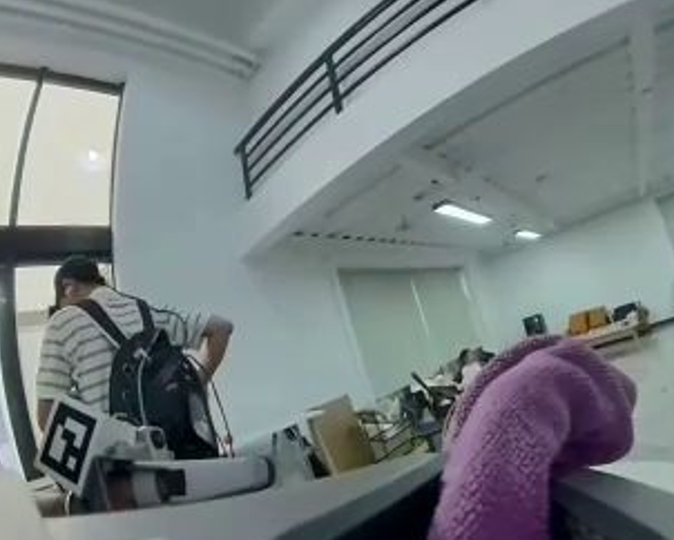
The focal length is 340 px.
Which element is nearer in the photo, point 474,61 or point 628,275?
point 474,61

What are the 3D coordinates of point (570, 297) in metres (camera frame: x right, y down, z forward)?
(3.484, 0.407, 4.276)

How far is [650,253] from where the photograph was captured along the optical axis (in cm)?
339.8

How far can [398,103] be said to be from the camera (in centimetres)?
220.9

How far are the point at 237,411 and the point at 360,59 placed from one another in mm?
3102

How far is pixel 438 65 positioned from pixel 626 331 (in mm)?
4384

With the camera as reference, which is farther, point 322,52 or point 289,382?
point 289,382

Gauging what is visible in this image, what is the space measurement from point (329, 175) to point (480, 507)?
274.9 centimetres

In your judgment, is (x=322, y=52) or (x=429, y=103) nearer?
(x=429, y=103)

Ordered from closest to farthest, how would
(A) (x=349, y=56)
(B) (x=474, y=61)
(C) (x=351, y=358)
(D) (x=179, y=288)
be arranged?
(B) (x=474, y=61) → (A) (x=349, y=56) → (D) (x=179, y=288) → (C) (x=351, y=358)

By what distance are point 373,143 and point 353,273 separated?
226.0 centimetres

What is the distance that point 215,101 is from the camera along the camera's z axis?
3843mm

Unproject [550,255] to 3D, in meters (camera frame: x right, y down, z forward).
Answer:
(3.227, -0.274, 4.500)

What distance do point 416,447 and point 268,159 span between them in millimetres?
3361

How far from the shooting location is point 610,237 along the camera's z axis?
12.582 ft

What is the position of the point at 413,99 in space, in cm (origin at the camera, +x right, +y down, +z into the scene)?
(43.9, -114.0, 211.6)

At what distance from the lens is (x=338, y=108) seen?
266.8cm

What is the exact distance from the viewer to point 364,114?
7.969 feet

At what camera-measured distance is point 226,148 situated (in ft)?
12.517

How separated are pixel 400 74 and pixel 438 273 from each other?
341.5 centimetres

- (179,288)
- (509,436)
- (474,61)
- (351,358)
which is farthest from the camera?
(351,358)

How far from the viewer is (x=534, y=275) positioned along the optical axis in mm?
4671

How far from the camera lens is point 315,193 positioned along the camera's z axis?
9.214 feet
